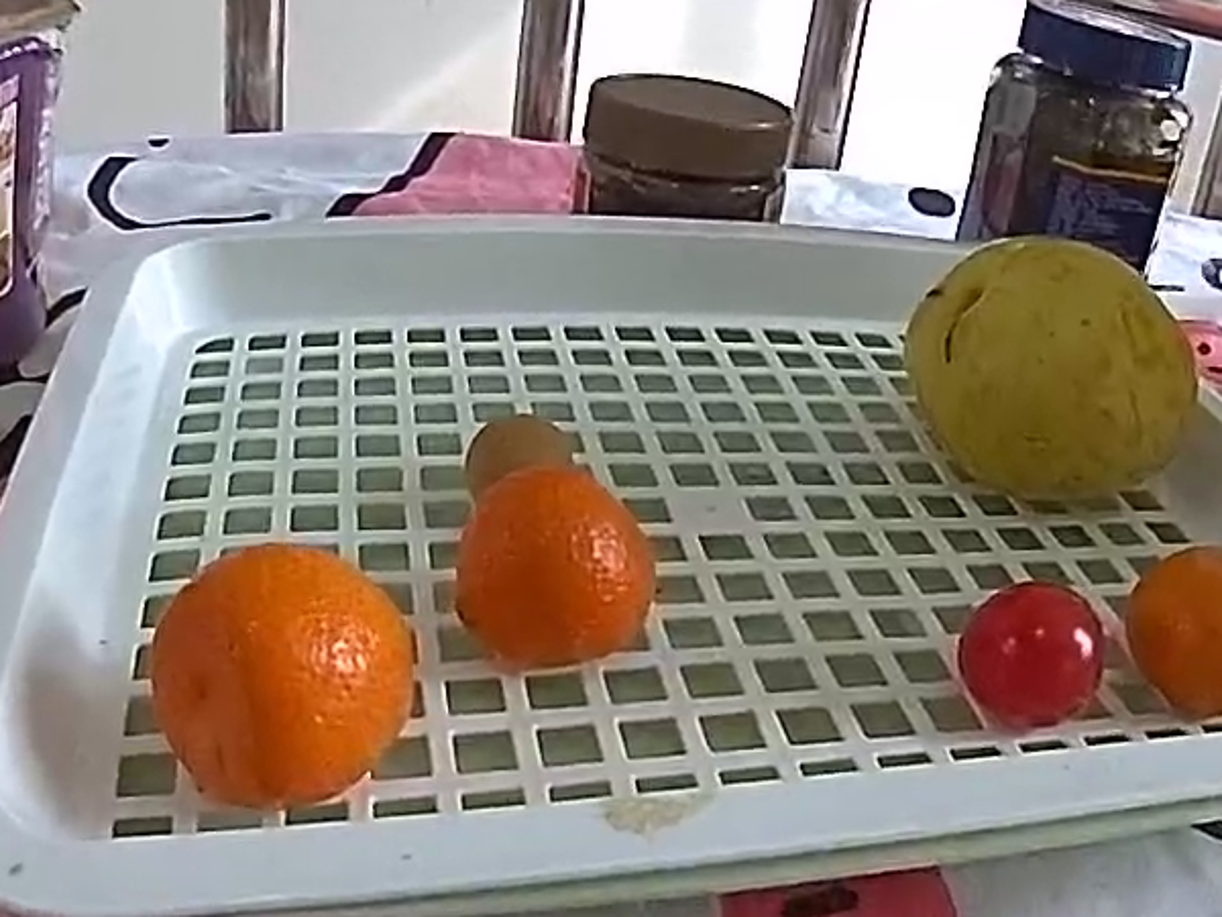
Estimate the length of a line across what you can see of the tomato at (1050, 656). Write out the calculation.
Real span ≈ 2.9 cm
Endpoints: (958, 656), (1102, 656)
Span in pixels = 1102 - 958 = 144 px
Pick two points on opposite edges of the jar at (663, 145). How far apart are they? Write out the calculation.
Real span ≈ 6.7 cm
Endpoints: (583, 142), (788, 152)
Span in pixels = √((788 - 583)² + (152 - 142)²) = 205 px
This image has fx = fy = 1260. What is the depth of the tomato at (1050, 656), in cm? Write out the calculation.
Depth = focal length × real span / span in pixels = 1260 × 2.9 / 144 = 25.4 cm
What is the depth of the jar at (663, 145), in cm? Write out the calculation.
Depth = focal length × real span / span in pixels = 1260 × 6.7 / 205 = 41.2 cm
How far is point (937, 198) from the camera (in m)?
0.549
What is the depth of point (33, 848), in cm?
15.7
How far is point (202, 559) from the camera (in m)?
0.252
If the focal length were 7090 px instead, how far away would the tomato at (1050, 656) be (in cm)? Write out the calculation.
Depth = focal length × real span / span in pixels = 7090 × 2.9 / 144 = 142.8 cm
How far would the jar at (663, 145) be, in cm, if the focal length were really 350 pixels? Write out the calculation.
Depth = focal length × real span / span in pixels = 350 × 6.7 / 205 = 11.4 cm
